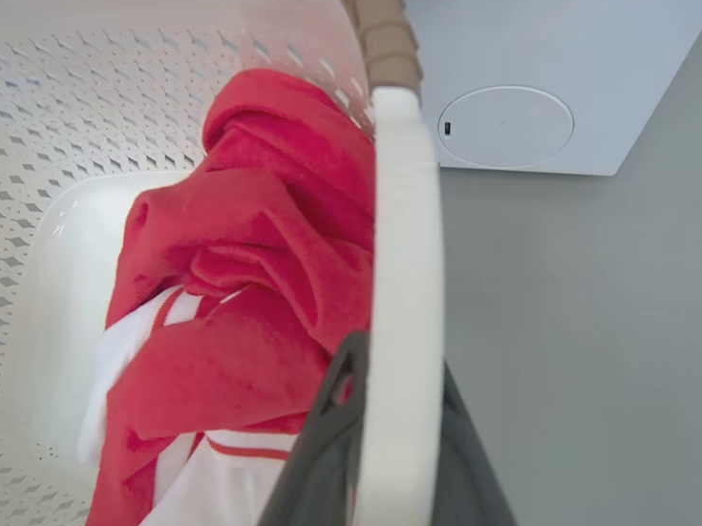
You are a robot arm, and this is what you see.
which is deeper the surface at [108, 216] or the surface at [486, 102] the surface at [486, 102]
What depth does the camera see the surface at [674, 291] at? roughly 34.4 cm
The surface at [597, 519] vs the surface at [44, 107]: how much deeper into the scene is the first? roughly 7.9 cm
Please report the distance between the lens and the surface at [681, 213]. roughly 36.0 cm
